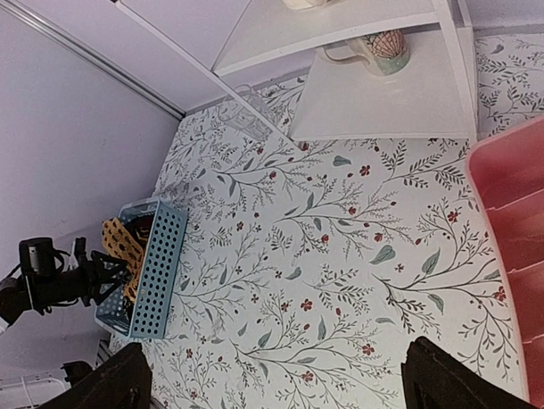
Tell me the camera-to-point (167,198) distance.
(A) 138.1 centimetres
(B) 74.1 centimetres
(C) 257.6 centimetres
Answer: B
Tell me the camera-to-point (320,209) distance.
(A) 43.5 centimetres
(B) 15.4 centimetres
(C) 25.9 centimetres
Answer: A
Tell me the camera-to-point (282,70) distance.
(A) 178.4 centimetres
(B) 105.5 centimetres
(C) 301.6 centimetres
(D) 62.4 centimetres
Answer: D
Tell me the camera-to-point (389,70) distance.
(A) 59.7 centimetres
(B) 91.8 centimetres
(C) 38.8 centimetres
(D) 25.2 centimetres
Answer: C
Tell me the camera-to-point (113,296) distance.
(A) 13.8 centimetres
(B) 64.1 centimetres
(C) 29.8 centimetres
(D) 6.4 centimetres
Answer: B
